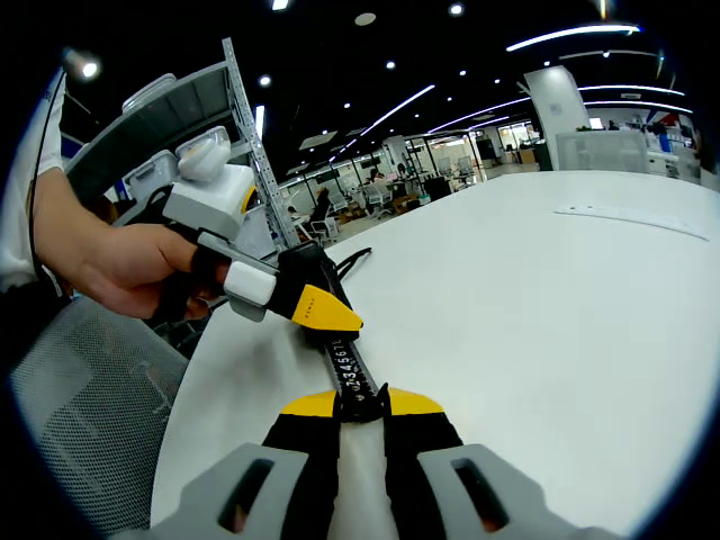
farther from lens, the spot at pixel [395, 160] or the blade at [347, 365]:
spot at pixel [395, 160]
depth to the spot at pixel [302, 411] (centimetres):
8
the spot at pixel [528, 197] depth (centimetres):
40
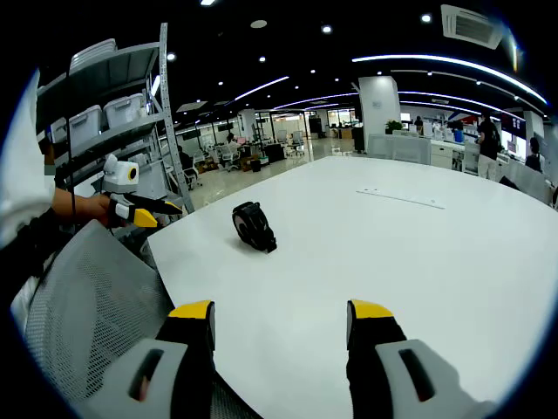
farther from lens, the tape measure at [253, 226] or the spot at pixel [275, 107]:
spot at pixel [275, 107]
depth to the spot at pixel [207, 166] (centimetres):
514
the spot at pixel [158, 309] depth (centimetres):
24
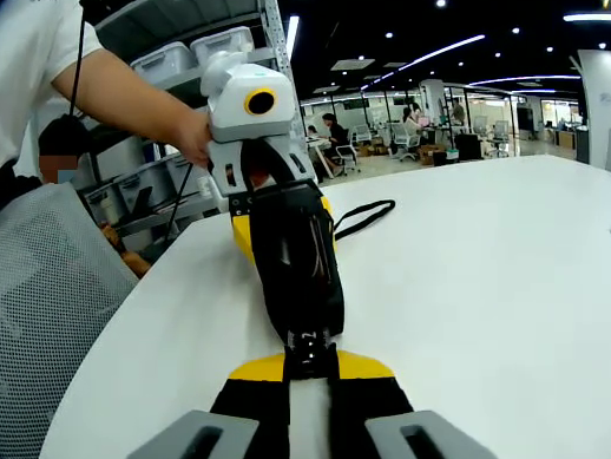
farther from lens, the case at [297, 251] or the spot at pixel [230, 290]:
spot at pixel [230, 290]
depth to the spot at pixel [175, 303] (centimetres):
21
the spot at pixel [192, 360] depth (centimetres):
14
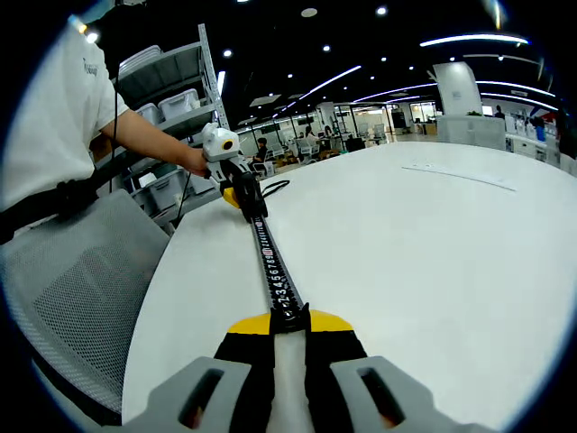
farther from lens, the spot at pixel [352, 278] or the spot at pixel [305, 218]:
spot at pixel [305, 218]
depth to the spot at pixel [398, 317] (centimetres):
10
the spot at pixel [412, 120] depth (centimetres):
464
